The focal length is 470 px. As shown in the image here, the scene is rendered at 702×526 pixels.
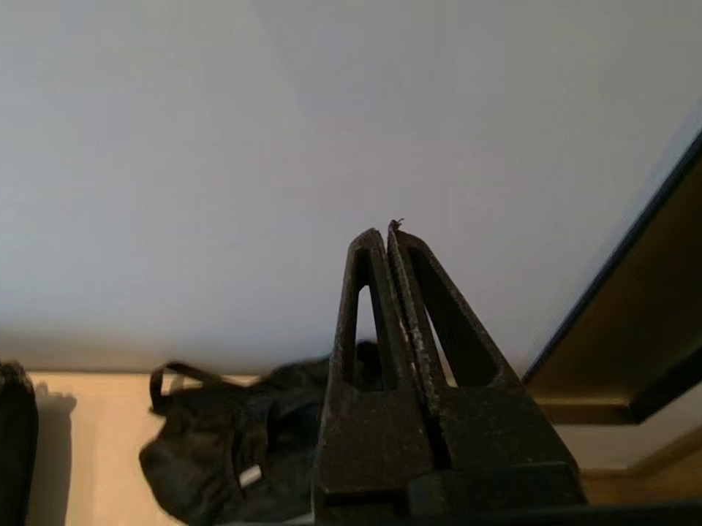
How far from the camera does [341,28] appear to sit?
35.5 cm

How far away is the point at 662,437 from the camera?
118.2 cm

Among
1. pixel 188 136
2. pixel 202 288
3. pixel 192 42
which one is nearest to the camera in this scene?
pixel 192 42

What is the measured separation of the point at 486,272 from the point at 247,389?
0.406 m

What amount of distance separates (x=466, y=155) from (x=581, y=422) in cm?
81.9

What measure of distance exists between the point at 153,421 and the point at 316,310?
360mm

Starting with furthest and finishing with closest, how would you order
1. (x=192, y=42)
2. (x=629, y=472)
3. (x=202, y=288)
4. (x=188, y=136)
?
(x=629, y=472), (x=202, y=288), (x=188, y=136), (x=192, y=42)

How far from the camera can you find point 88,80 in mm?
382

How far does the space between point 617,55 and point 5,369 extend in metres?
0.827

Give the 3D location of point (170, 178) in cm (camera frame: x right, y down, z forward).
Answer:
(-18.4, -8.5, 46.7)

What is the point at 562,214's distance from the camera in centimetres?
50.9

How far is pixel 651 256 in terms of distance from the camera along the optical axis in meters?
0.577

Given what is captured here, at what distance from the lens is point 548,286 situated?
607 millimetres

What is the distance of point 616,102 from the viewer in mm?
410

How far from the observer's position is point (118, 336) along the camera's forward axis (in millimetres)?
715

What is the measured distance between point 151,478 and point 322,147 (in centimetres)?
53.0

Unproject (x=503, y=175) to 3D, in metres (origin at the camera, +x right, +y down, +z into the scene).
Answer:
(0.147, -0.085, 0.469)

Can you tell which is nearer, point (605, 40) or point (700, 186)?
point (605, 40)

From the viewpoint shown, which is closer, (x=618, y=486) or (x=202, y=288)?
(x=202, y=288)

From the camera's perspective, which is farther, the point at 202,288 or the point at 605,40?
the point at 202,288

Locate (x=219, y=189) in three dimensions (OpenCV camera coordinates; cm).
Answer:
(-13.7, -7.5, 47.9)

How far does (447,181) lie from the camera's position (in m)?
0.473

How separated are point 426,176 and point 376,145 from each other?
0.206 ft
